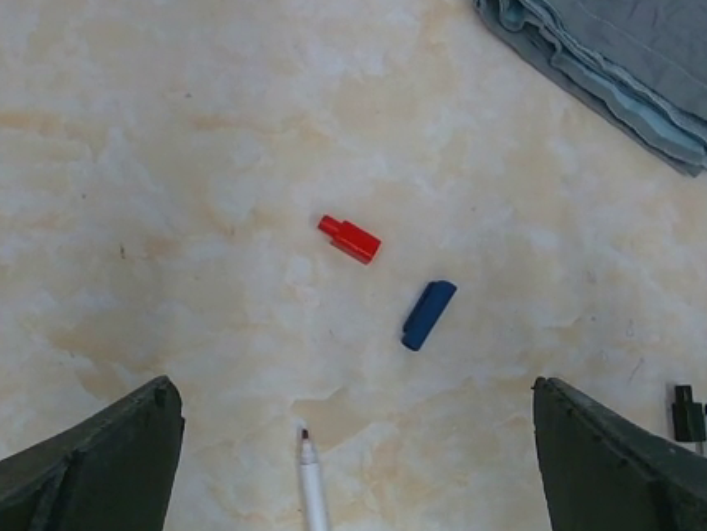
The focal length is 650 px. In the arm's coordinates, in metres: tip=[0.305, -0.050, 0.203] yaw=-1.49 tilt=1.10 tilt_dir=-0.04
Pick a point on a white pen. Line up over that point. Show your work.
White pen: at (317, 526)
Spot straight below the gripper: (280, 426)
Error right in the image ≈ 0.018 m
Error up in the image ≈ -0.050 m
Image right, in the arm's axes = (cos(yaw), sin(yaw)) = (cos(-1.49), sin(-1.49)) = (0.081, -0.997)
Image up, in the arm's axes = (-sin(yaw), cos(yaw)) = (0.997, 0.081)
Move = error right × image right + error up × image up = 0.018 × (0.081, -0.997) + (-0.050) × (0.997, 0.081) = (-0.048, -0.022) m
Goal = tip + move = (0.305, -0.050) + (-0.048, -0.022) = (0.257, -0.072) m
Length of the move = √((-0.048)² + (-0.022)²) = 0.053 m
Lined up already (within 0.02 m)? 0.053 ≥ 0.02, so no
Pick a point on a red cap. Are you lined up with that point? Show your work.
Red cap: at (350, 238)
Spot straight below the gripper: (280, 426)
Error right in the image ≈ 0.033 m
Error up in the image ≈ 0.098 m
Image right, in the arm's axes = (cos(yaw), sin(yaw)) = (cos(-1.49), sin(-1.49)) = (0.081, -0.997)
Image up, in the arm's axes = (-sin(yaw), cos(yaw)) = (0.997, 0.081)
Move = error right × image right + error up × image up = 0.033 × (0.081, -0.997) + 0.098 × (0.997, 0.081) = (0.100, -0.025) m
Goal = tip + move = (0.305, -0.050) + (0.100, -0.025) = (0.405, -0.075) m
Length of the move = √(0.100² + (-0.025)²) = 0.103 m
Lined up (within 0.02 m)? 0.103 ≥ 0.02, so no
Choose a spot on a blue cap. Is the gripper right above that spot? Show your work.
Blue cap: at (427, 314)
Spot straight below the gripper: (280, 426)
Error right in the image ≈ 0.076 m
Error up in the image ≈ 0.059 m
Image right, in the arm's axes = (cos(yaw), sin(yaw)) = (cos(-1.49), sin(-1.49)) = (0.081, -0.997)
Image up, in the arm's axes = (-sin(yaw), cos(yaw)) = (0.997, 0.081)
Move = error right × image right + error up × image up = 0.076 × (0.081, -0.997) + 0.059 × (0.997, 0.081) = (0.065, -0.071) m
Goal = tip + move = (0.305, -0.050) + (0.065, -0.071) = (0.370, -0.121) m
Length of the move = √(0.065² + (-0.071)²) = 0.096 m
Lined up (within 0.02 m)? 0.096 ≥ 0.02, so no
